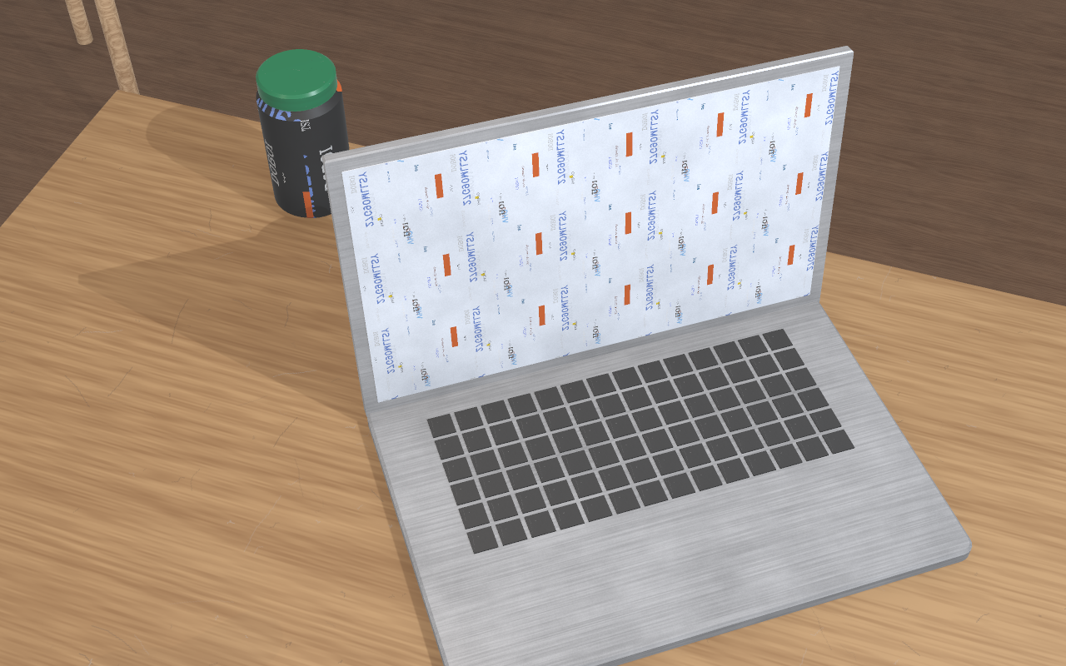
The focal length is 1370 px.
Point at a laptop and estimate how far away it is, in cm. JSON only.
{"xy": [625, 370], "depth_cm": 94.8}
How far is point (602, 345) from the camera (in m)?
0.95
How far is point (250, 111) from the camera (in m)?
2.35
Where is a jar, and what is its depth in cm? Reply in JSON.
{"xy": [301, 127], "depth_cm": 99.2}
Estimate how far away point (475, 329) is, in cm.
90.5
